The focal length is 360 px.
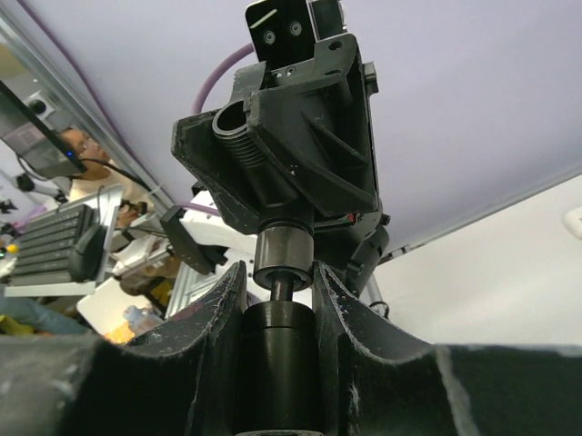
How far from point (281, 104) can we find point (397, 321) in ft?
1.936

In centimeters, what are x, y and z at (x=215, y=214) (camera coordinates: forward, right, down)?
(40.2, -8.4, -0.7)

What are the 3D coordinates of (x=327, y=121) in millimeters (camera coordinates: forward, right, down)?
(163, 17, -46)

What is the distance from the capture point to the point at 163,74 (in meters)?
0.585

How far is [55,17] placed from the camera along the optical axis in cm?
53.2

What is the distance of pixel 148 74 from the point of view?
584 mm

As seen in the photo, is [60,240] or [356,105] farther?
[60,240]

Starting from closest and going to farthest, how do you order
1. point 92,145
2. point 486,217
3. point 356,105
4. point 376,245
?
point 356,105 → point 376,245 → point 92,145 → point 486,217

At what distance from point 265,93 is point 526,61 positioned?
679 millimetres

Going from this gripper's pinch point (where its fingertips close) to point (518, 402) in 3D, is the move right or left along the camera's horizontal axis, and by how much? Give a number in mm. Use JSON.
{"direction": "right", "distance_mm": 24}

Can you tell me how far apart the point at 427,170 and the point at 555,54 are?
0.902 feet

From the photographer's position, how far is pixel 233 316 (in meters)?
0.088

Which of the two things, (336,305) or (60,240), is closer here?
(336,305)

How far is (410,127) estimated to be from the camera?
660mm

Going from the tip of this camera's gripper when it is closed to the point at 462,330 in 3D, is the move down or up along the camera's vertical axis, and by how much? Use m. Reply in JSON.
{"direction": "down", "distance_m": 0.152}

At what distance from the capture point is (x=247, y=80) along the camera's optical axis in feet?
0.650

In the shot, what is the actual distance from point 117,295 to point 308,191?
82.20 inches

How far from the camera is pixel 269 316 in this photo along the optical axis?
0.367 feet

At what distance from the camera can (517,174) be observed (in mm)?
725

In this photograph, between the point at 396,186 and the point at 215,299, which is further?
the point at 396,186

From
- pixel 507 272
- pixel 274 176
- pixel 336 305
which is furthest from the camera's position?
pixel 507 272

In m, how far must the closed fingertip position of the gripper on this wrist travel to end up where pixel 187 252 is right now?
0.337

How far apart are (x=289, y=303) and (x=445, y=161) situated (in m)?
0.677

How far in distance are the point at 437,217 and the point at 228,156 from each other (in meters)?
0.737

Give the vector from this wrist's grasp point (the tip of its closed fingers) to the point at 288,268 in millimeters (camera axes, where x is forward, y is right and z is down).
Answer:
(-20, 3, -3)

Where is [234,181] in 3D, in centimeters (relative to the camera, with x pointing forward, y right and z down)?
(13.6, -2.2, -1.5)

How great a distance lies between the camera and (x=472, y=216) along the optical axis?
2.472 ft
